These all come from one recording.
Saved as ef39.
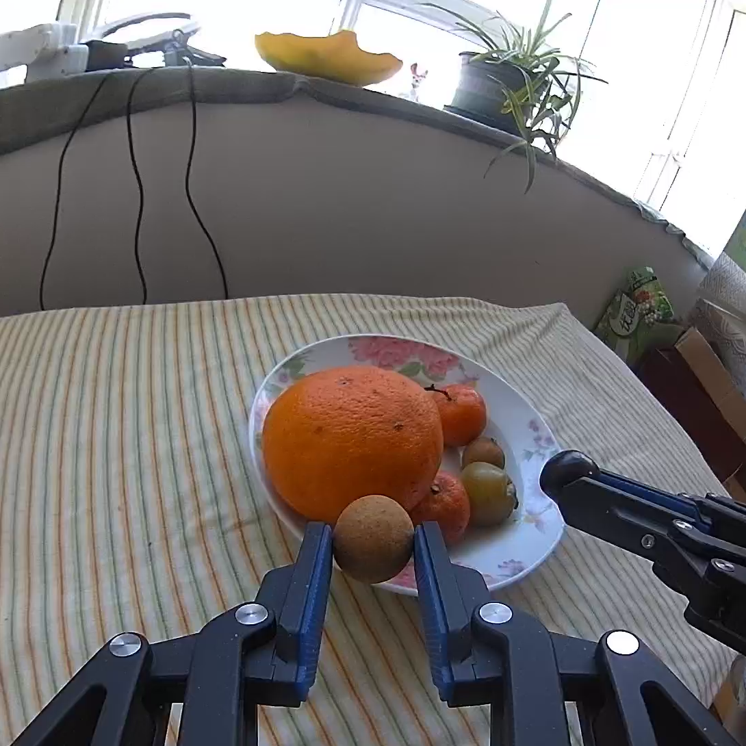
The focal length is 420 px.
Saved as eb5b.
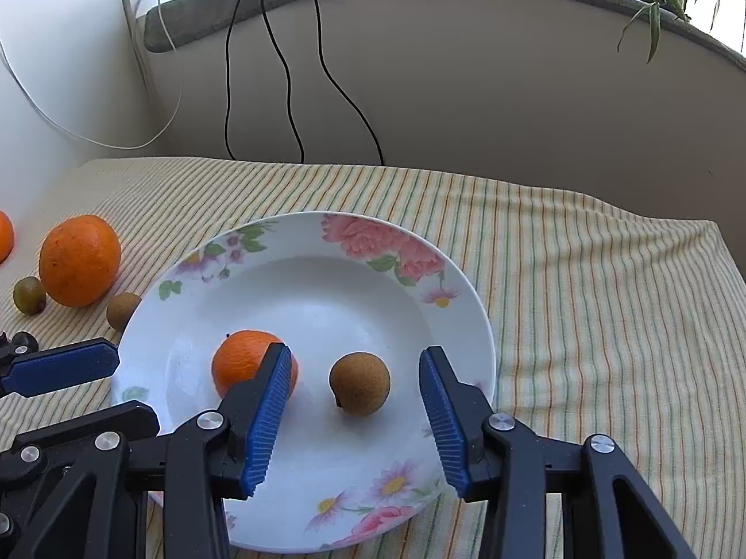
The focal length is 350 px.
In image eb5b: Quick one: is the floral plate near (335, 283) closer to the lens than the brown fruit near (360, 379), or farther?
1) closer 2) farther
2)

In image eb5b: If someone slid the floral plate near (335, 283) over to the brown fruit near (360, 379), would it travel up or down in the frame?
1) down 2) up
1)

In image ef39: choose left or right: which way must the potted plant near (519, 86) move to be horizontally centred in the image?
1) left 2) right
1)

